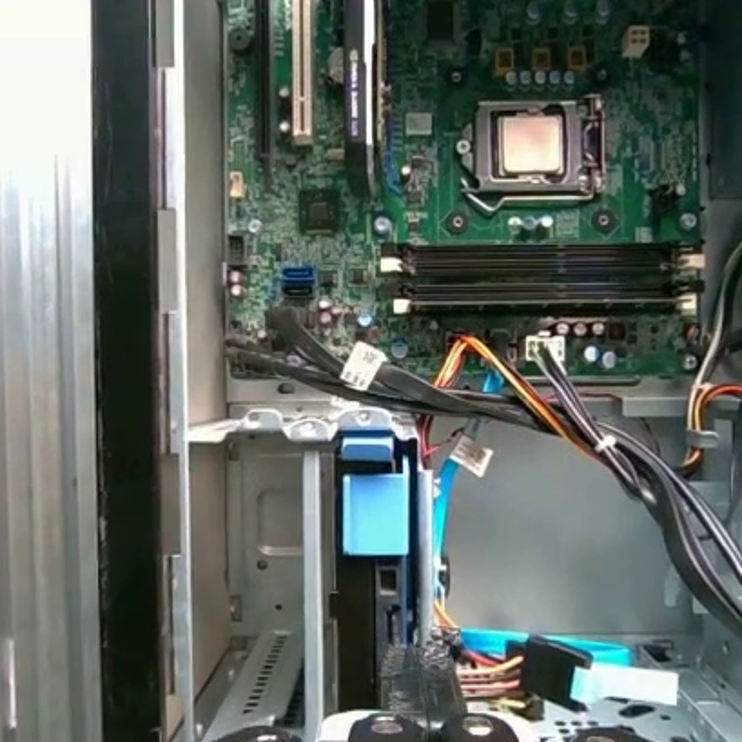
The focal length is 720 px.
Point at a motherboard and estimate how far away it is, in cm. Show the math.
Pixel: (465, 142)
Opposite edges: (227, 165), (699, 165)
Span in pixels = 699 − 227 = 472 px
Actual span ≈ 24.3 cm
Depth = focal length × actual span ÷ span in pixels = 720 × 24.3 ÷ 472 = 37.1 cm
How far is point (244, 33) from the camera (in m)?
0.365
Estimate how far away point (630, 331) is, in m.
0.367
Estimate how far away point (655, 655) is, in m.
0.376
